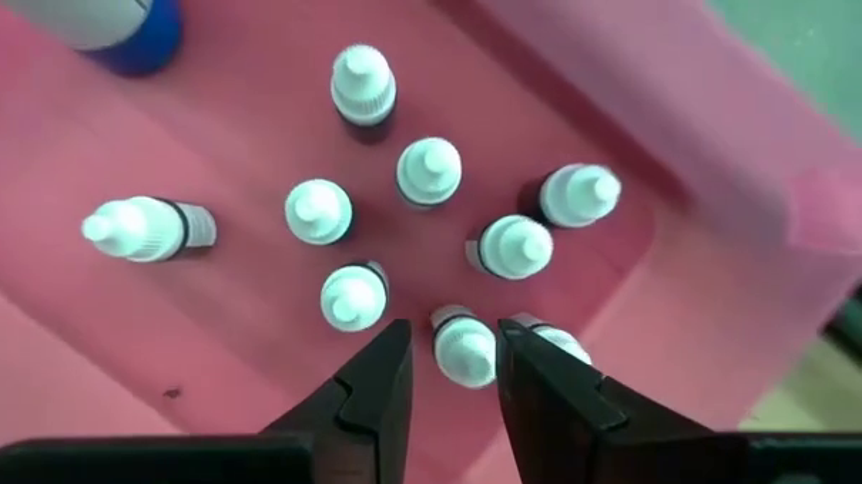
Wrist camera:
Q1. If a crop box centered on the tiny white bottle near [429, 168] were slid until it was centered on the small white-capped bottle near [141, 228], would it slide left or right?
A1. left

Q2. With zero at the image's left edge, would a horizontal ruler reading at the tiny whitish food coloring bottle near [354, 292] exceed one at the small white-capped bottle near [141, 228]?
A2. yes

Q3. If the image were displayed upside down on a monitor, which of the tiny white bottle near [429, 168] or the tiny whitish food coloring bottle near [354, 292] would a viewer see further down the screen?
A3. the tiny white bottle

